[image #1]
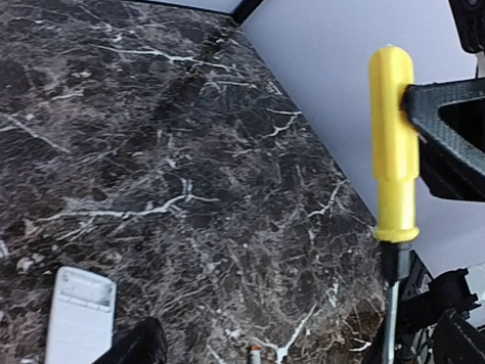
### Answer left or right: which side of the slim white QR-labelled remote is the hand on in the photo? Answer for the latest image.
right

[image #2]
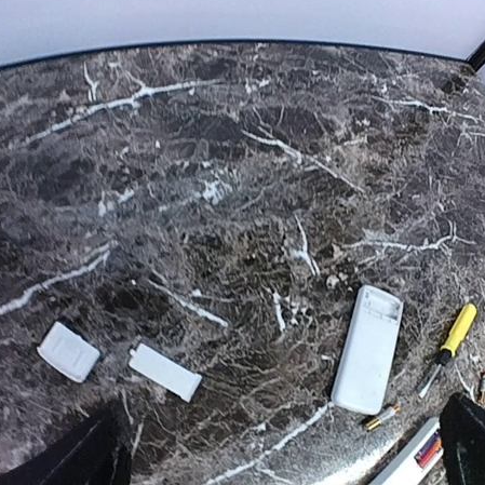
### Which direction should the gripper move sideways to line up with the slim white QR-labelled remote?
right

